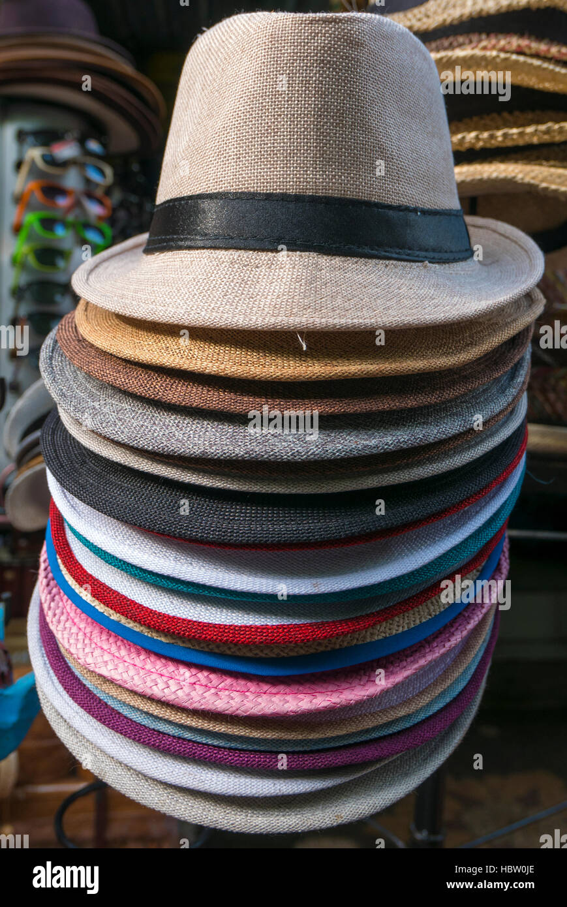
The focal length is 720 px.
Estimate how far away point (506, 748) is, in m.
1.050
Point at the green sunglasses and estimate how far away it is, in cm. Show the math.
Position in the image: (64, 230)
Edges: (22, 228), (111, 234)
Size in the image = sqrt((111 - 22)^2 + (234 - 228)^2) = 89 px
Physical size: about 12.6 cm
Distance from the camera = focal length * physical size / size in the image = 720 * 12.6 / 89 = 101.9 cm
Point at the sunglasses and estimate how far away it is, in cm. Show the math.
Position in the image: (62, 167)
Edges: (20, 166), (113, 169)
Size in the image = sqrt((113 - 20)^2 + (169 - 166)^2) = 93 px
Physical size: about 12.7 cm
Distance from the camera = focal length * physical size / size in the image = 720 * 12.7 / 93 = 98.3 cm
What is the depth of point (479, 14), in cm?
56.5
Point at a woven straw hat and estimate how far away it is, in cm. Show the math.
Position in the image: (254, 444)
Edges: (58, 404), (501, 411)
Size in the image = sqrt((501 - 58)^2 + (411 - 404)^2) = 443 px
Physical size: about 24.5 cm
Distance from the camera = focal length * physical size / size in the image = 720 * 24.5 / 443 = 39.8 cm
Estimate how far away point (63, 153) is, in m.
0.980
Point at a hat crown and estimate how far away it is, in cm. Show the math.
Position in the image: (311, 113)
Edges: (175, 104), (444, 121)
Size in the image = sqrt((444 - 175)^2 + (121 - 104)^2) = 270 px
Physical size: about 15.8 cm
Distance from the camera = focal length * physical size / size in the image = 720 * 15.8 / 270 = 42.1 cm
